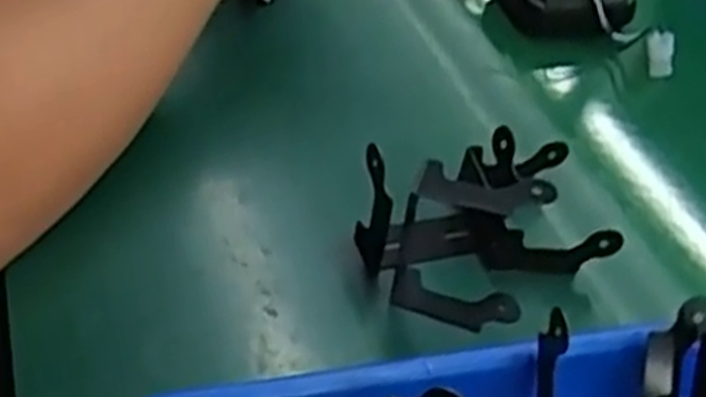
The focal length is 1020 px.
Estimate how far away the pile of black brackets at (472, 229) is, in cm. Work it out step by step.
Edges: (354, 237), (623, 237)
True span ≈ 11.4 cm
Span in pixels = 623 - 354 = 269 px
Distance = focal length * true span / span in pixels = 1020 * 11.4 / 269 = 43.2 cm
